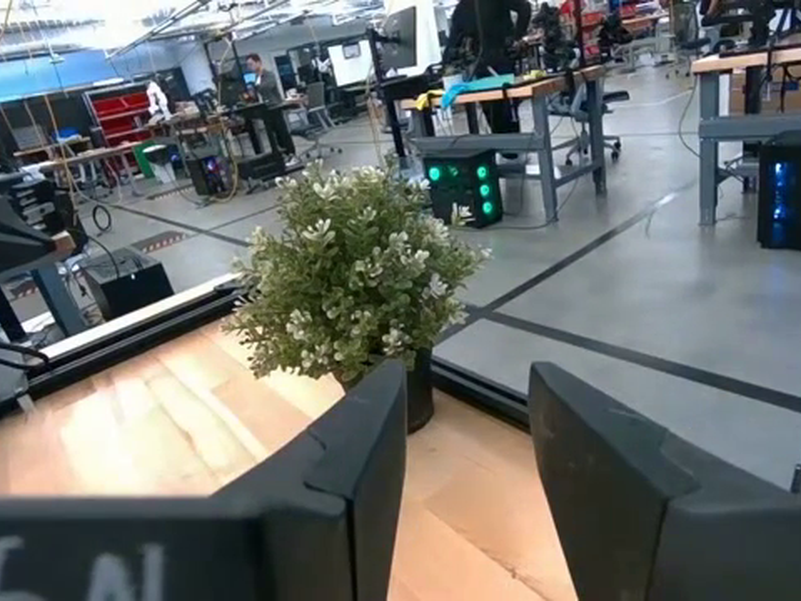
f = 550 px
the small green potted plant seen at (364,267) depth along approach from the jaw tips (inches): 10
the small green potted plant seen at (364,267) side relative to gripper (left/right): left
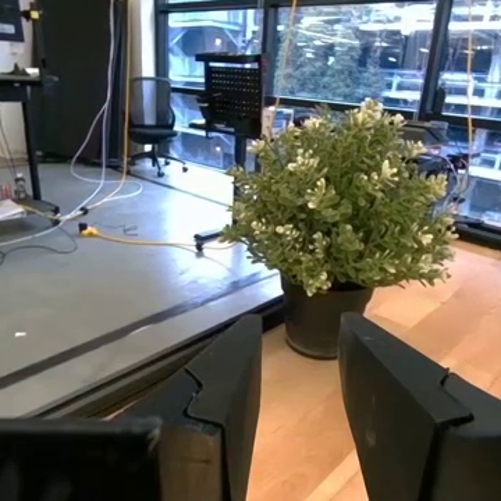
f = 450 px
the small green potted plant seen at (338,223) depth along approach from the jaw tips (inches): 9
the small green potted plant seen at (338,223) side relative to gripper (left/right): right
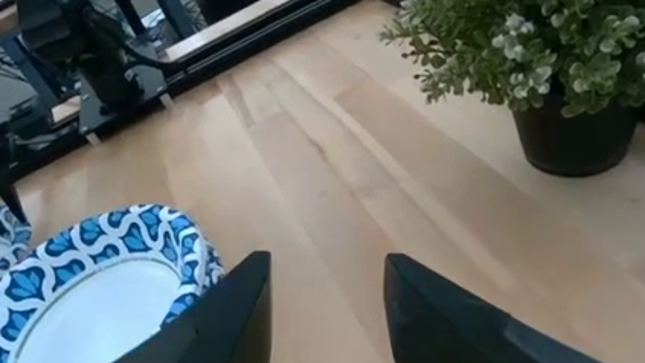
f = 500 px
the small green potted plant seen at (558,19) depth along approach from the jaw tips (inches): 6
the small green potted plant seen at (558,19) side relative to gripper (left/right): right
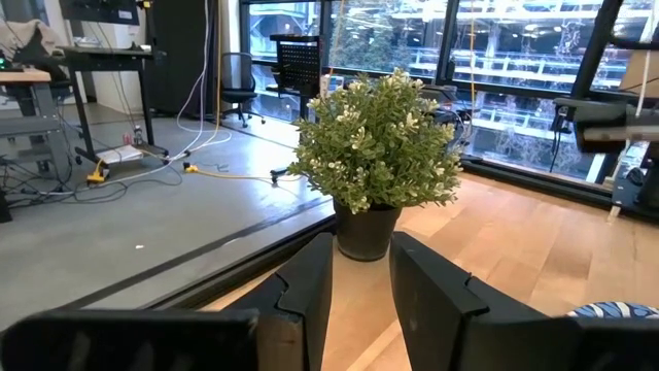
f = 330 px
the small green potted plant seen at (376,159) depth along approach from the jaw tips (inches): 9
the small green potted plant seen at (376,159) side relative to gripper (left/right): right
